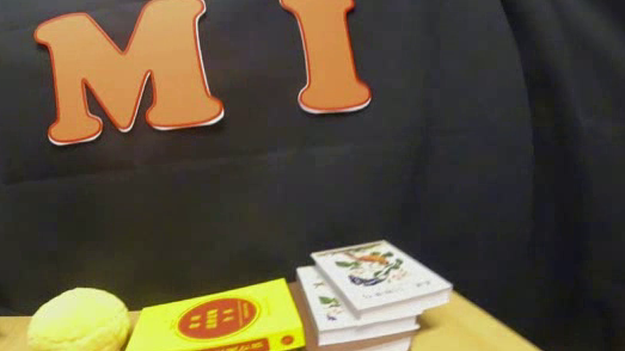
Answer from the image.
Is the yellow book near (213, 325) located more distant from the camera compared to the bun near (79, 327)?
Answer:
Yep.
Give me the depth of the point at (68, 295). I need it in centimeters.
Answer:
48.1 centimeters.
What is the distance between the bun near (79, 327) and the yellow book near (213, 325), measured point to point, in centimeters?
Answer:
20.2 centimeters.
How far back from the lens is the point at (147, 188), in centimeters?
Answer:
73.5 centimeters.
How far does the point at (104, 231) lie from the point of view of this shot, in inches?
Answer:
28.4 inches.
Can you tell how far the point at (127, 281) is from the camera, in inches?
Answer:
29.2 inches.
